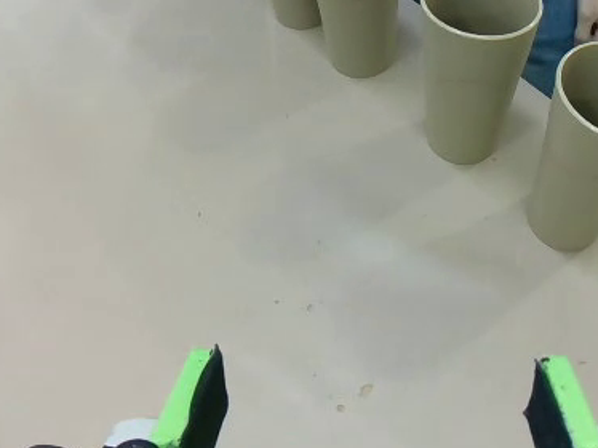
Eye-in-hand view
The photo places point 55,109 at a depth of fifty-nine centimetres.
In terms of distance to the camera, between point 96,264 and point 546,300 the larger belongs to point 96,264.
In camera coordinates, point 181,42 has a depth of sixty-one centimetres.
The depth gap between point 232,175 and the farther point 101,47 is twelve centimetres.
